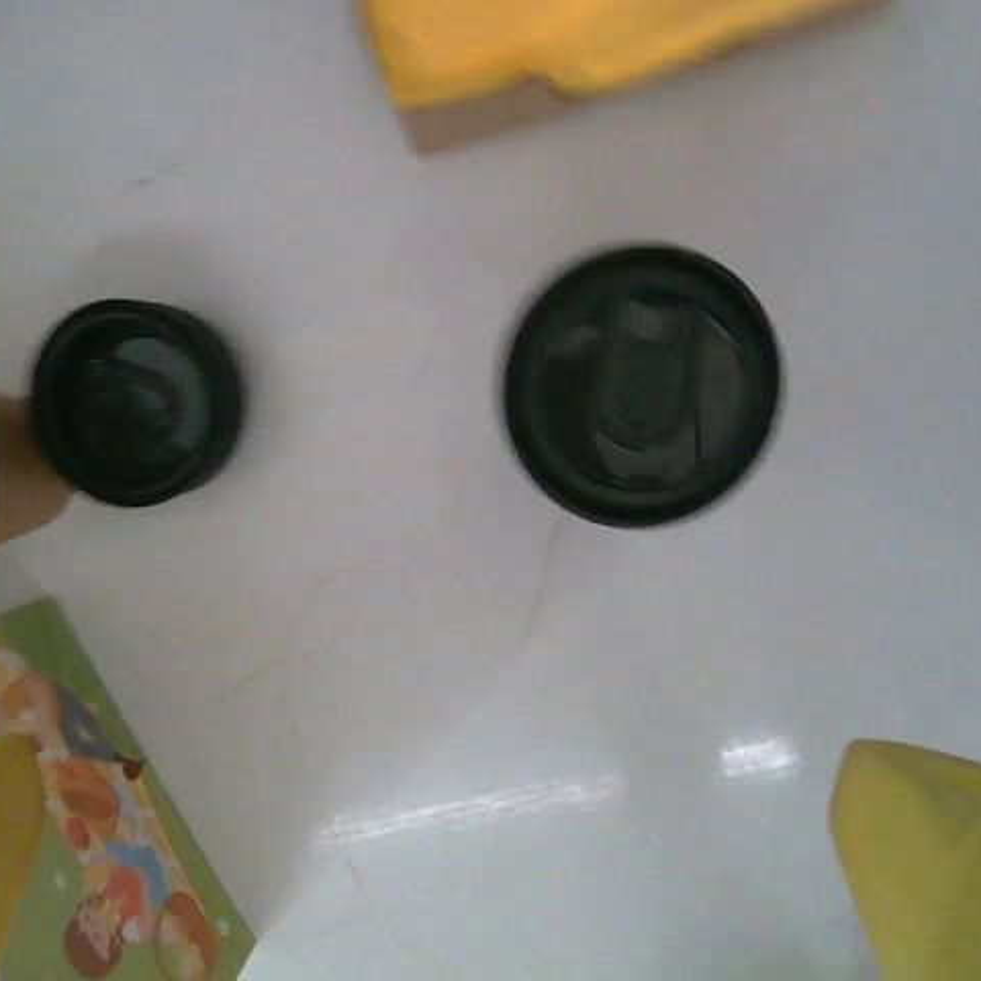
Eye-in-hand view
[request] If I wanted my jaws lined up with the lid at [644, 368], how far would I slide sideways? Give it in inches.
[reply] Should be 2.4 in right.
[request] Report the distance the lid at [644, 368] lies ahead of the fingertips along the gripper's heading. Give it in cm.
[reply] Around 15.7 cm to go.
